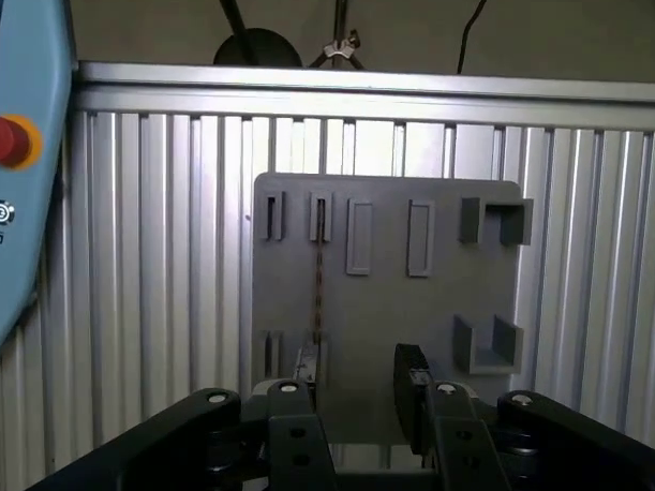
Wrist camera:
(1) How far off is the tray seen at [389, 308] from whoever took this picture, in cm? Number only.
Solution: 33.3
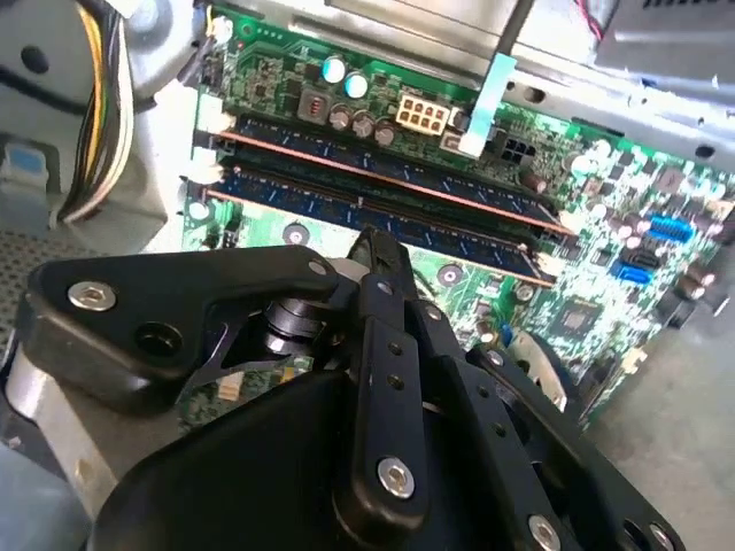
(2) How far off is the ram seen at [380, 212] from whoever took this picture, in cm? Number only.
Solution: 18.6
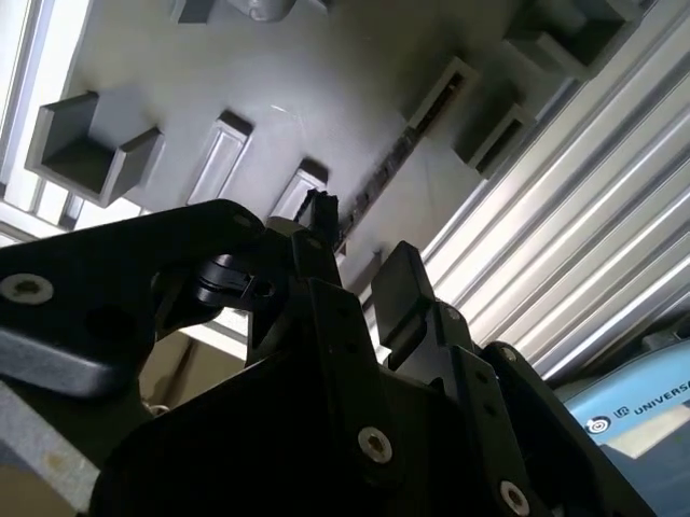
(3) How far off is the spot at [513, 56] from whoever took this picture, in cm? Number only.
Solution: 20.5
